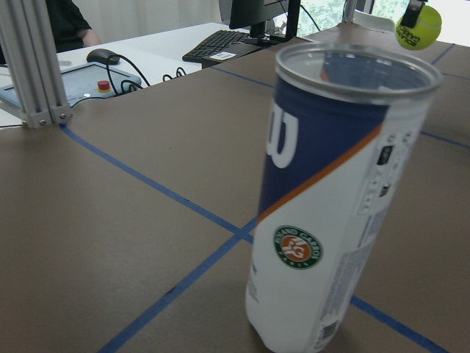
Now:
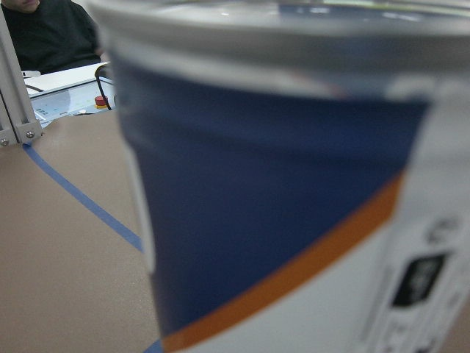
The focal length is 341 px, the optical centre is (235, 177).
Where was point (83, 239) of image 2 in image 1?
[134, 196]
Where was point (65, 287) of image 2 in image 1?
[132, 228]
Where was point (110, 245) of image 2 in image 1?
[157, 200]
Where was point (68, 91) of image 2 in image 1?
[67, 76]
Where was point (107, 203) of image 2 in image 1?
[145, 170]
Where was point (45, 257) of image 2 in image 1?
[109, 209]
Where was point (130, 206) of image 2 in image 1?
[164, 172]
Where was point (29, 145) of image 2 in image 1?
[64, 125]
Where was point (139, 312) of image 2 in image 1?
[191, 242]
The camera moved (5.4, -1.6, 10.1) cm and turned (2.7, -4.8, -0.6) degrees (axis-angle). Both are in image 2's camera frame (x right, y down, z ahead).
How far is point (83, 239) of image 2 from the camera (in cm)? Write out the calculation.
Match in image 1: (134, 196)
Lens distortion: small
Corrected for the turn = (134, 196) rotated by (-2.7, 4.8, 0.6) degrees = (164, 211)
Parallax in x = 164 - 83 = 81 px
Pixels from centre = 164 - 235 = -71 px
Depth = (focal length · move right - pixels from centre · move ahead) / parallax = (341 · 5.4 - (-71) · 10.1) / 81 = (1841.4 - (-717.1)) / 81 = 2558.5 / 81 = 31.6 cm
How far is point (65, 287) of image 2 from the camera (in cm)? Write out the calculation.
Match in image 1: (132, 228)
Lens distortion: small
Corrected for the turn = (132, 228) rotated by (-2.7, 4.8, 0.6) degrees = (161, 242)
Parallax in x = 161 - 65 = 96 px
Pixels from centre = 161 - 235 = -74 px
Depth = (focal length · move right - pixels from centre · move ahead) / parallax = (341 · 5.4 - (-74) · 10.1) / 96 = (1841.4 - (-747.4)) / 96 = 2588.8 / 96 = 27.0 cm
